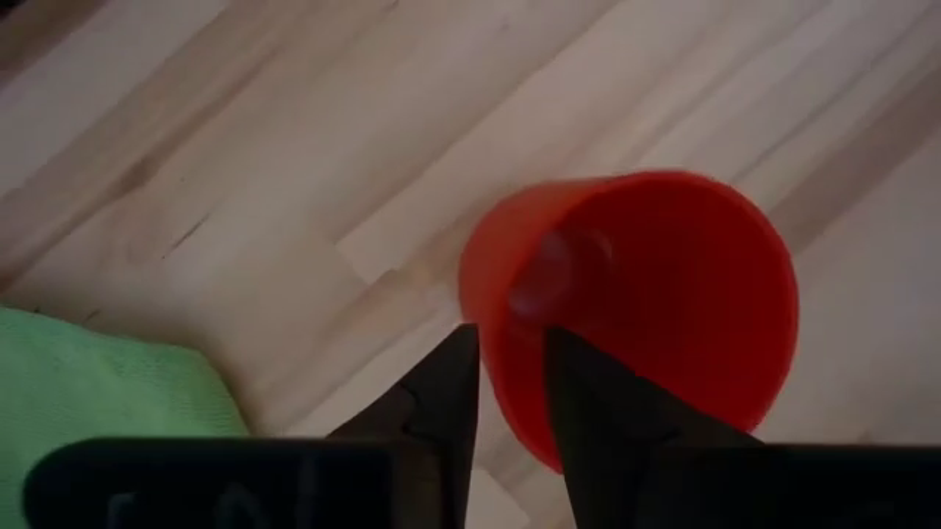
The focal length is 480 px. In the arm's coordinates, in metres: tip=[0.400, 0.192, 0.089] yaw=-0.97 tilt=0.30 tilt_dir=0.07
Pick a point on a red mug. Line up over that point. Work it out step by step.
Red mug: at (638, 257)
Where the gripper would land: (467, 297)
Offset right in the picture ≈ 0.055 m
Offset up in the picture ≈ 0.018 m
Picture right, in the arm's axes = (cos(yaw), sin(yaw)) = (cos(-0.97), sin(-0.97)) = (0.565, -0.825)
Picture up, in the arm's axes = (-sin(yaw), cos(yaw)) = (0.825, 0.565)
Move = offset right × picture right + offset up × picture up = 0.055 × (0.565, -0.825) + 0.018 × (0.825, 0.565) = (0.046, -0.035) m
Target = tip + move = (0.400, 0.192) + (0.046, -0.035) = (0.446, 0.157) m
Distance to move = √(0.046² + (-0.035)²) = 0.058 m
Lined up to begin with (within 0.02 m)? 0.058 ≥ 0.02, so no
